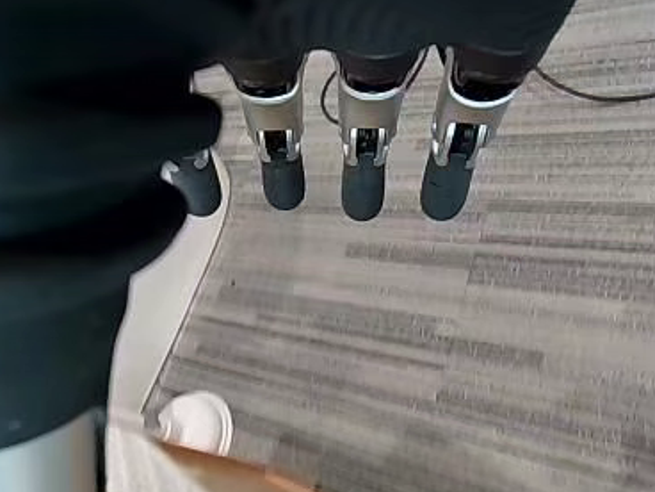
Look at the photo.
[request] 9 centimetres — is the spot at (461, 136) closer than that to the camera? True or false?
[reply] False
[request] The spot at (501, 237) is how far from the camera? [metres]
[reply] 0.695
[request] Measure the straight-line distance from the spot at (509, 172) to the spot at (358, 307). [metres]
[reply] 0.258
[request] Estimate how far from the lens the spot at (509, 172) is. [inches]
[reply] 28.9
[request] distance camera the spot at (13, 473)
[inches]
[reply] 3.0
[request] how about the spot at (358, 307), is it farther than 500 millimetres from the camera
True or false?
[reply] True
